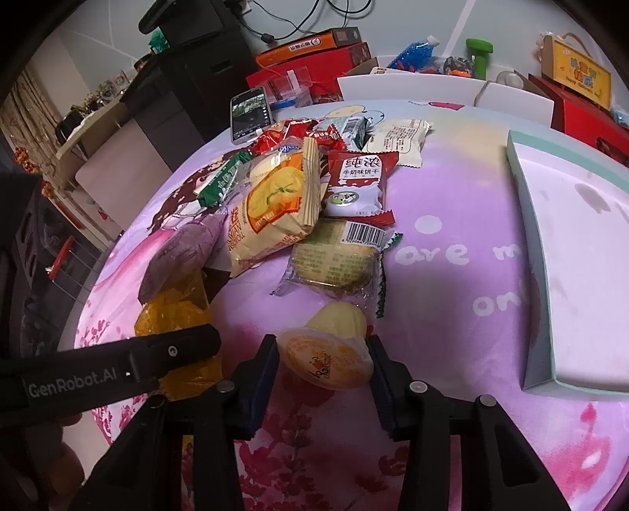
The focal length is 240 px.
the small jelly cup at 326,358 camera depth	0.102m
farther from camera (the spot at 384,80 vs the spot at 330,163)	The spot at 384,80
the spot at 328,326 depth	0.115m
